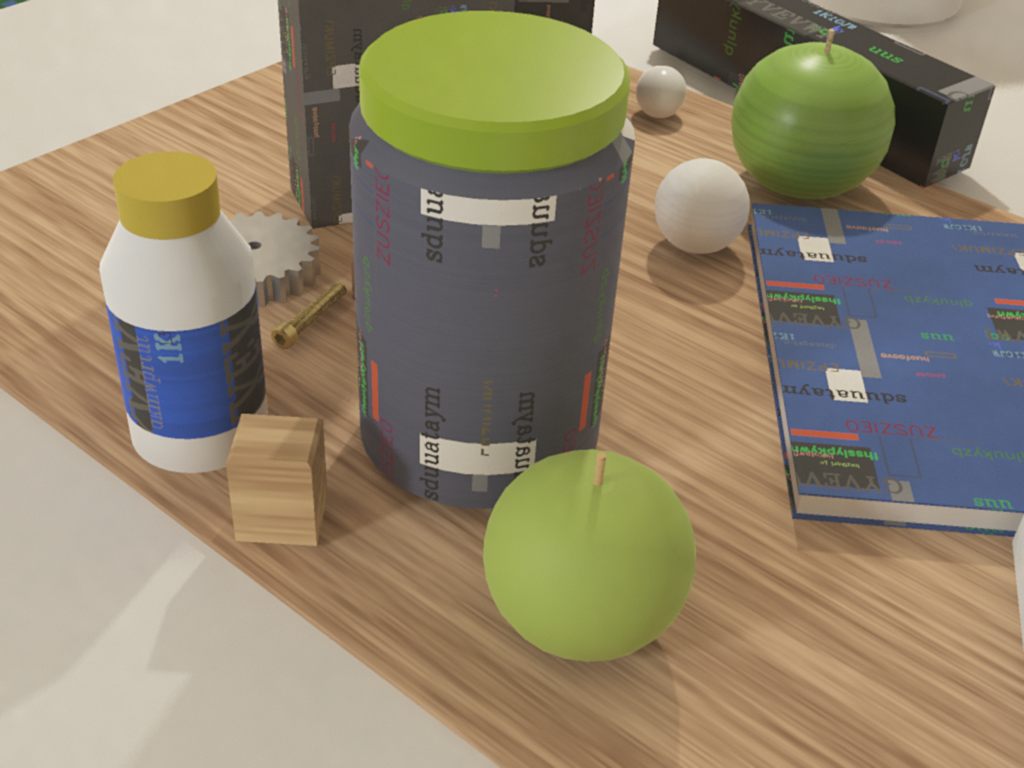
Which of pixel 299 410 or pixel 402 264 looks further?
pixel 299 410

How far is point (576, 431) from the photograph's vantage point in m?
0.398

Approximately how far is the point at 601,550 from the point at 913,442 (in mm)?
153

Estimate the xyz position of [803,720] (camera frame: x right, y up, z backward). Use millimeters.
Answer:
(82, -94, -350)

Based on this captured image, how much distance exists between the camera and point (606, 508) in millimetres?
334

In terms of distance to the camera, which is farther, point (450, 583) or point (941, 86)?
point (941, 86)

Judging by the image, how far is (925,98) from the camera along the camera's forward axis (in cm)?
57.1

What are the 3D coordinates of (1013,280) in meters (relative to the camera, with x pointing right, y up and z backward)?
(0.205, 0.042, -0.510)

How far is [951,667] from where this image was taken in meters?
0.367

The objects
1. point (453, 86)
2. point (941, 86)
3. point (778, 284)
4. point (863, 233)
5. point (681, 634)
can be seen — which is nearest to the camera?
point (453, 86)

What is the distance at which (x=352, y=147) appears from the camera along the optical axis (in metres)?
0.352

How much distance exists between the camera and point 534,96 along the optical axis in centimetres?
33.3

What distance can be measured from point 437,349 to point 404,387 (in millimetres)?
22

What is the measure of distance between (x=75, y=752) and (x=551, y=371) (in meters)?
0.169

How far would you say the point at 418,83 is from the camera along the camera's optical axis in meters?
0.336

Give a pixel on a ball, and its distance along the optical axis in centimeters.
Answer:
[702, 206], 50.9 centimeters

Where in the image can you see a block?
[277,479]

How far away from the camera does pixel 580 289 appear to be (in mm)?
359

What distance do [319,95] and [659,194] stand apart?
0.145m
